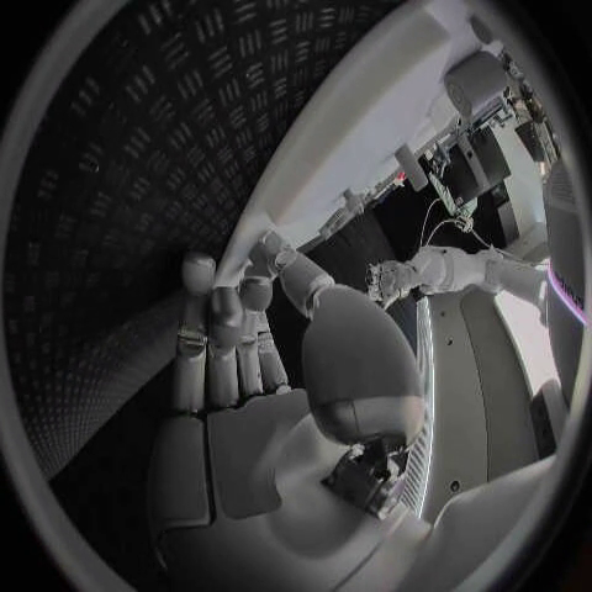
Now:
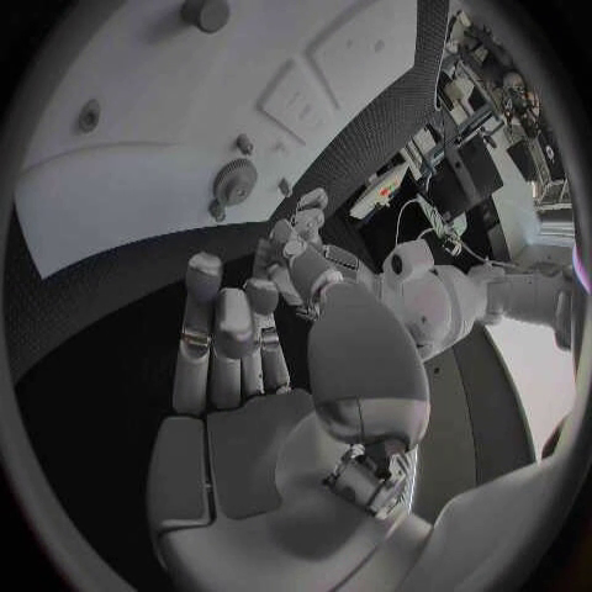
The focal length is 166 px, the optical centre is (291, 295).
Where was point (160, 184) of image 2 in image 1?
[314, 223]
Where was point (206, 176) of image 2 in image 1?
[331, 213]
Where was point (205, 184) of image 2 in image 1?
[327, 217]
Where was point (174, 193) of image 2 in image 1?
[314, 226]
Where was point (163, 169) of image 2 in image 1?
[321, 215]
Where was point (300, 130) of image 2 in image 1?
[382, 179]
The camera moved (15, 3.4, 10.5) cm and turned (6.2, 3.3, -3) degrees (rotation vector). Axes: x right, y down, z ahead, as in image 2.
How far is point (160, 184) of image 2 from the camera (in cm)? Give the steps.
Match in image 1: (314, 223)
Lens distortion: too large to triangulate
Depth ≈ 11.9 cm
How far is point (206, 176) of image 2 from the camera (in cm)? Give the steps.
Match in image 1: (331, 213)
Lens distortion: too large to triangulate
Depth ≈ 15.6 cm
